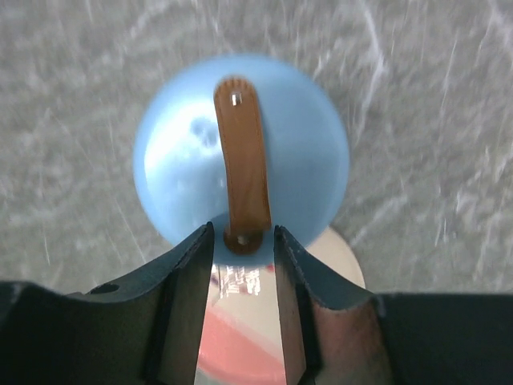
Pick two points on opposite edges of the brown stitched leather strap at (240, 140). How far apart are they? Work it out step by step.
True size: about 8.0 cm
Edge pixels: (236, 78), (249, 252)
Size in the image = sqrt((249 - 236)^2 + (252 - 78)^2) = 174 px
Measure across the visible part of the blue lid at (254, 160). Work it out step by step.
True size: about 10.6 cm
Edge pixels: (133, 160), (349, 160)
Size in the image = 349 - 133 = 216 px
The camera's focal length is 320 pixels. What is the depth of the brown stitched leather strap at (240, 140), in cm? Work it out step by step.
Distance = focal length * true size / size in the image = 320 * 8.0 / 174 = 14.7 cm
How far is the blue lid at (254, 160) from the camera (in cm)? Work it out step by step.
Distance = focal length * true size / size in the image = 320 * 10.6 / 216 = 15.7 cm
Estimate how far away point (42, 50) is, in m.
0.284
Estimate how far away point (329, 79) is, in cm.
29.4
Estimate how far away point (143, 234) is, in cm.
32.3
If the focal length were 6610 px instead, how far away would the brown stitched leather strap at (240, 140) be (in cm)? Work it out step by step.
Distance = focal length * true size / size in the image = 6610 * 8.0 / 174 = 303.9 cm
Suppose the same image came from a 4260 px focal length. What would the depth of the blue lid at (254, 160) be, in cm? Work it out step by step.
Distance = focal length * true size / size in the image = 4260 * 10.6 / 216 = 209.1 cm
